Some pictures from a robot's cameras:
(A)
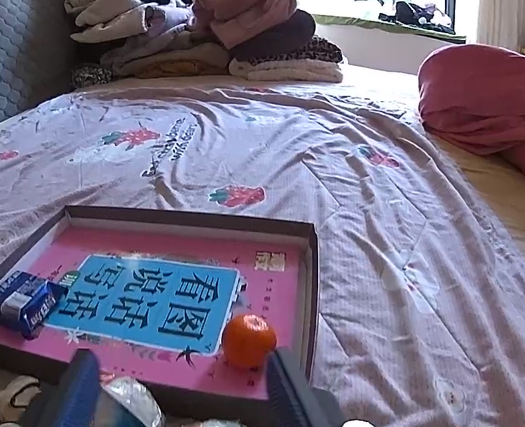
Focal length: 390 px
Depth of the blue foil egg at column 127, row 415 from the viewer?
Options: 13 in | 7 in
7 in
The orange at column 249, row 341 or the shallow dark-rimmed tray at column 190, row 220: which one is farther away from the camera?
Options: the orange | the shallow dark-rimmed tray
the shallow dark-rimmed tray
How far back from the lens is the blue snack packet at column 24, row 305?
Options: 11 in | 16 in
11 in
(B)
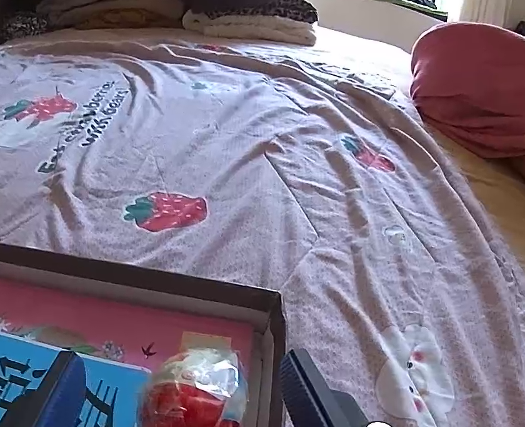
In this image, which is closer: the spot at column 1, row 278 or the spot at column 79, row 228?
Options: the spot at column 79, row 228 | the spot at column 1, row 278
the spot at column 1, row 278
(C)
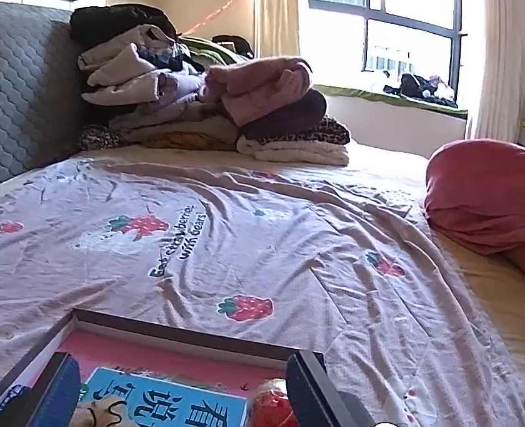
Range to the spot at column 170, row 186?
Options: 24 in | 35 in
35 in
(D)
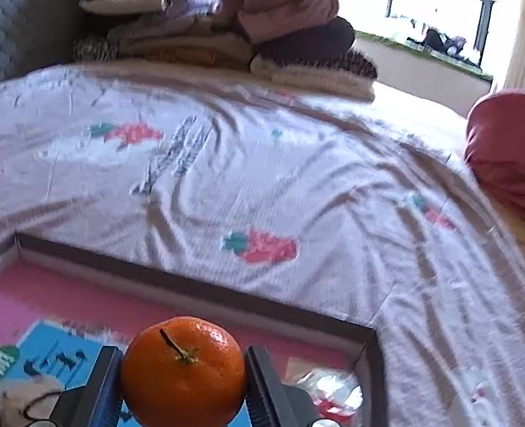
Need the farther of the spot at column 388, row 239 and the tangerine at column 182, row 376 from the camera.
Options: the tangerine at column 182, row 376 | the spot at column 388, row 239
the spot at column 388, row 239
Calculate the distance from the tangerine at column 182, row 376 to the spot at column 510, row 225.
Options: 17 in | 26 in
26 in
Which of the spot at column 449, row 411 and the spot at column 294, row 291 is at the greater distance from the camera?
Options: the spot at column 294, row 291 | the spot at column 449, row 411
the spot at column 294, row 291
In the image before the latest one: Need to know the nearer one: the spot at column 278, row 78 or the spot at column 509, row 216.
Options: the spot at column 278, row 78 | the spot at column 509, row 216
the spot at column 509, row 216
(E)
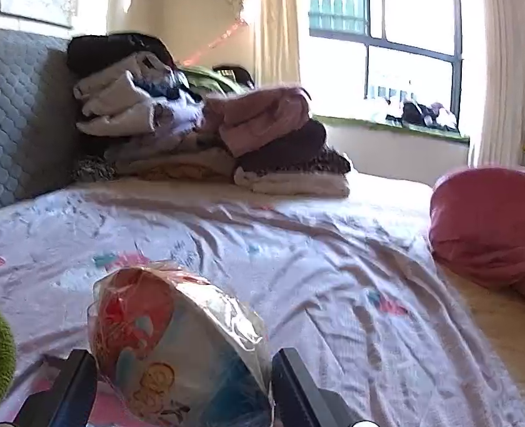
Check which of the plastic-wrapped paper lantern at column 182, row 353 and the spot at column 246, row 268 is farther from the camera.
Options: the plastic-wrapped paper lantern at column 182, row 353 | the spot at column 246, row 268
the spot at column 246, row 268
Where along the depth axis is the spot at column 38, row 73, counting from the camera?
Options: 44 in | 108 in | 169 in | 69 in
44 in
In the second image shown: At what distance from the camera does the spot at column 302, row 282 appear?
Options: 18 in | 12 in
12 in
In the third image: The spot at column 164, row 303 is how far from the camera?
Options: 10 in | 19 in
19 in
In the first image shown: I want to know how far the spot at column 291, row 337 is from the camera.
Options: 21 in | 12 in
12 in
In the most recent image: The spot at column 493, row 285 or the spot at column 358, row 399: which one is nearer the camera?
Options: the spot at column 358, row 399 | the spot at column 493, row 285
the spot at column 358, row 399
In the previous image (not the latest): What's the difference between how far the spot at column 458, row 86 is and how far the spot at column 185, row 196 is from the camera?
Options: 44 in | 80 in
80 in
